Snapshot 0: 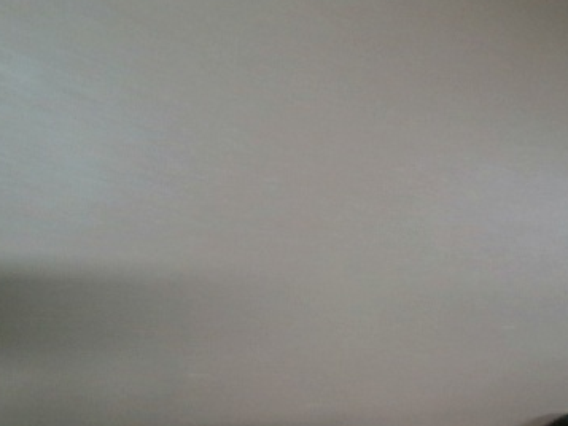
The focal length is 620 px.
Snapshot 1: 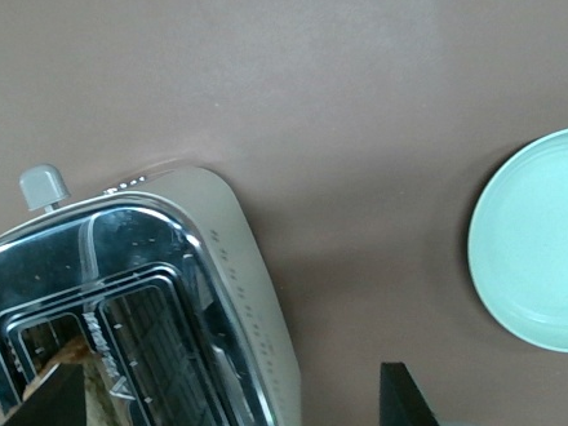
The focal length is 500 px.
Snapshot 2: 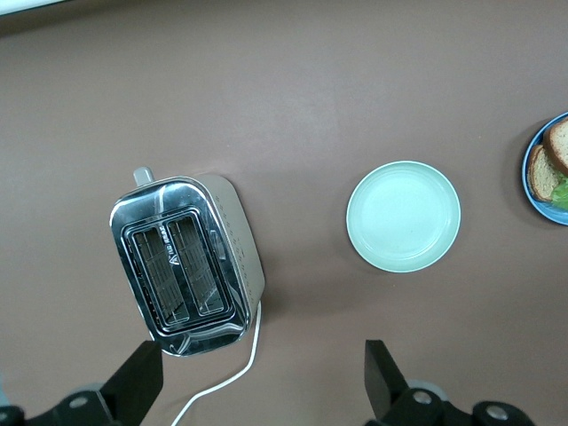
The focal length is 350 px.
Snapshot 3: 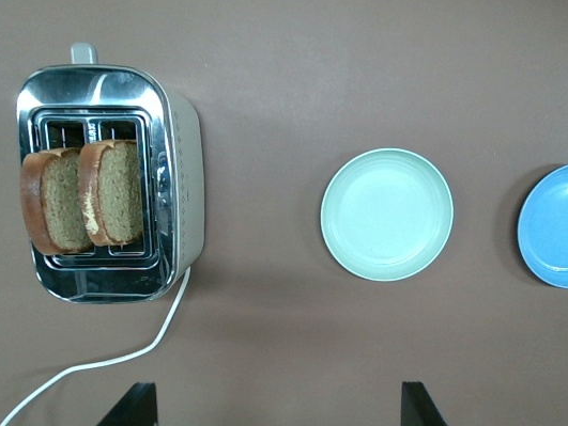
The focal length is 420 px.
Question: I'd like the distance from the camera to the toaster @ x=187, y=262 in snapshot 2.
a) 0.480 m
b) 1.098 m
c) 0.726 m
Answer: a

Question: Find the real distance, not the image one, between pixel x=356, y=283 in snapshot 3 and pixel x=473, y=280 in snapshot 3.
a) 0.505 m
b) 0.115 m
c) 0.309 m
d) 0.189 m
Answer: d

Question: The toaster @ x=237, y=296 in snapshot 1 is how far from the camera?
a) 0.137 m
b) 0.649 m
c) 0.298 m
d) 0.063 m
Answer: c

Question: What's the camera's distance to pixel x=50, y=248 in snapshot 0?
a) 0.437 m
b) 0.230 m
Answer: b

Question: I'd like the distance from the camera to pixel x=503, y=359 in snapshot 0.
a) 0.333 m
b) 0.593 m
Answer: a

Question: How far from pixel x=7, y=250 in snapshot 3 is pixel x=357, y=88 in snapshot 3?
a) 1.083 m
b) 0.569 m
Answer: b

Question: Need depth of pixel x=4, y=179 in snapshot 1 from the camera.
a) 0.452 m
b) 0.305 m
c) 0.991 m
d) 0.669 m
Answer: a

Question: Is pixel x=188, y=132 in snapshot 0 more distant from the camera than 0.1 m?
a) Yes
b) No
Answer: a

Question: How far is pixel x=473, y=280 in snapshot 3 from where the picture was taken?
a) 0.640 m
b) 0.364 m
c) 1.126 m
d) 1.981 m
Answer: a

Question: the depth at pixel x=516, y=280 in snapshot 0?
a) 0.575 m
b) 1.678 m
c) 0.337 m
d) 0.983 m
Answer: c

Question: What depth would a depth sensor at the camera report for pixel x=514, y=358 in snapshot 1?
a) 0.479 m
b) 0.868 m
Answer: a

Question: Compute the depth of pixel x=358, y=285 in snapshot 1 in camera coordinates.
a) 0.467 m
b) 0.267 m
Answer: a

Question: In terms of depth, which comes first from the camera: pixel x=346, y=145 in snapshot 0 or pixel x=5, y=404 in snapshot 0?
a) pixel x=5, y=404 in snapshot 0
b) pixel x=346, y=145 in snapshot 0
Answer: a

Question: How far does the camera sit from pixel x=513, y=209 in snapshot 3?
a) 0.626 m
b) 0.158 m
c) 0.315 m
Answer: a

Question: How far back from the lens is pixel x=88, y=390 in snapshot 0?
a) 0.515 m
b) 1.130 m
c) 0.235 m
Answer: c

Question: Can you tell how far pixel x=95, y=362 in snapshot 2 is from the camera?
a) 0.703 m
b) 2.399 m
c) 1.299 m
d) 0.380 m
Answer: a

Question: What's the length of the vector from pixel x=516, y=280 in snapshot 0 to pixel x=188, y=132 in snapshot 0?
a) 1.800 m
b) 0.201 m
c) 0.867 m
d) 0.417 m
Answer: b

